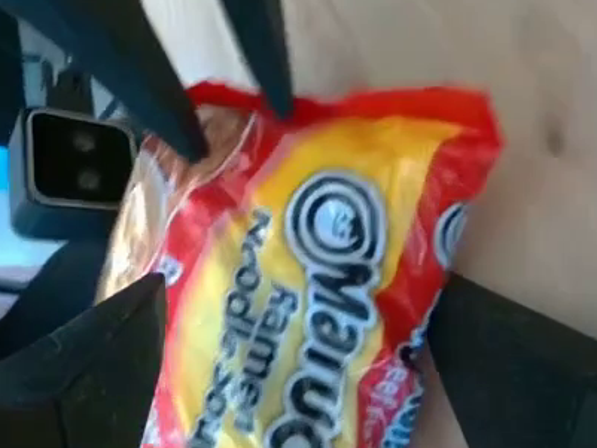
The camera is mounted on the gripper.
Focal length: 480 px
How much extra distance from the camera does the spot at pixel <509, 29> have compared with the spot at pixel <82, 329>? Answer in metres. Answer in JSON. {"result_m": 0.023}
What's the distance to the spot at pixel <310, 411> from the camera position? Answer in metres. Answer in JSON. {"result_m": 0.095}
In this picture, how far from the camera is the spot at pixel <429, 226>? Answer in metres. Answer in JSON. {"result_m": 0.090}
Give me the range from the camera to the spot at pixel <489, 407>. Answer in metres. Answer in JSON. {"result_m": 0.086}
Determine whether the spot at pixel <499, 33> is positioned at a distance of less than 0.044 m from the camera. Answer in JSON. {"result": false}
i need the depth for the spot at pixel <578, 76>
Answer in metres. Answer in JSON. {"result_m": 0.085}
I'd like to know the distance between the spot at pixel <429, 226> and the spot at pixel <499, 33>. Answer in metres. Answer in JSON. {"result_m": 0.040}
